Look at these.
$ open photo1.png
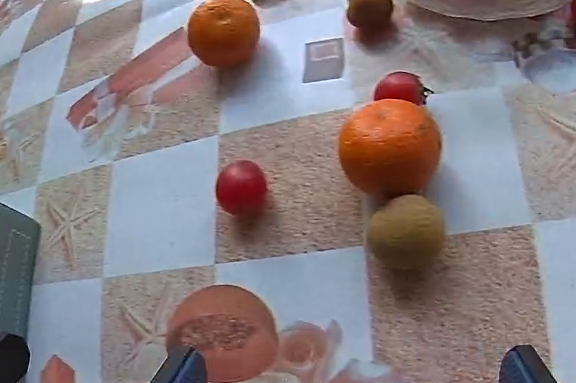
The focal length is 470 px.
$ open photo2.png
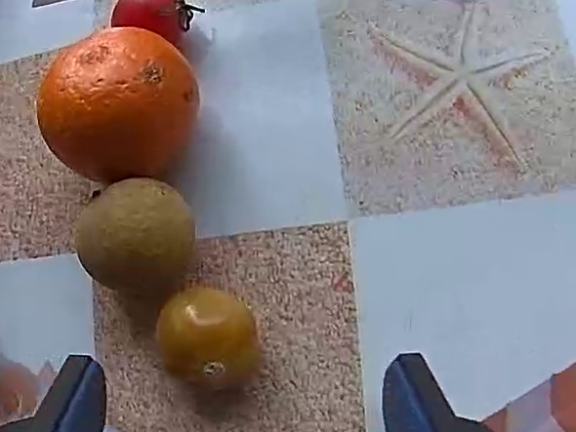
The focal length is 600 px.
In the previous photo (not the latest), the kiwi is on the right.
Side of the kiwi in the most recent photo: left.
